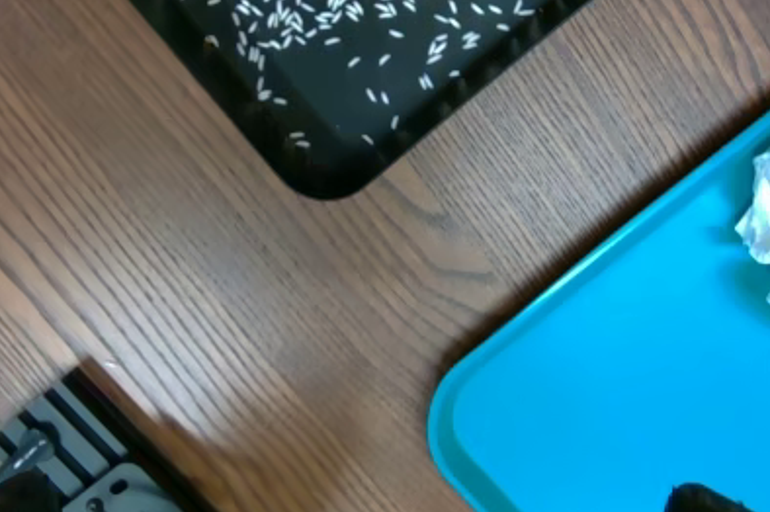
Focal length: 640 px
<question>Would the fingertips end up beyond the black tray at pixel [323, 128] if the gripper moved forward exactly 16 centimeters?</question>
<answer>no</answer>
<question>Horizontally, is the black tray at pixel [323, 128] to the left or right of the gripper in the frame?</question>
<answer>left</answer>
